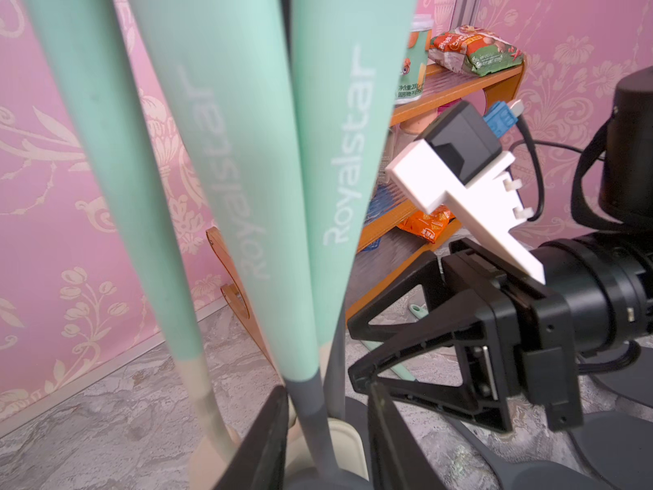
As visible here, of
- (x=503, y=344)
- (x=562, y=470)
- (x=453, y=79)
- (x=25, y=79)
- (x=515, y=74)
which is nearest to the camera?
(x=503, y=344)

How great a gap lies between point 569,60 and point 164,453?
809 millimetres

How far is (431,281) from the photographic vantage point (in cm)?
19.2

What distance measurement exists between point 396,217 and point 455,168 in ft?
0.799

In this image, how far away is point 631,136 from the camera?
0.119 meters

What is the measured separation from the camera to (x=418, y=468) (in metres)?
0.060

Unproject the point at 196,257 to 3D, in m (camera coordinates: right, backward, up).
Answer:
(-0.204, -0.432, -0.018)

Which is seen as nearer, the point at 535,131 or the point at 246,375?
the point at 246,375

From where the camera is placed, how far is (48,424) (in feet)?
1.141

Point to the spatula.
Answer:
(312, 407)

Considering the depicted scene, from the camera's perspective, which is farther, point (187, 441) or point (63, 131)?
point (187, 441)

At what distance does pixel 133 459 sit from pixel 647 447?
565mm

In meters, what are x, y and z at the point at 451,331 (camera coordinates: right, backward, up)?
(0.059, -0.130, -0.038)

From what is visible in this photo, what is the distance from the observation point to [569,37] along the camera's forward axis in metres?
0.448

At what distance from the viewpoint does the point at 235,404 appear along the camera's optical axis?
1.177 ft

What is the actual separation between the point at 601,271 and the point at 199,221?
1.391 feet

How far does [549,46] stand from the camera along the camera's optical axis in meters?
0.471

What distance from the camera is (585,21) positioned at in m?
0.427
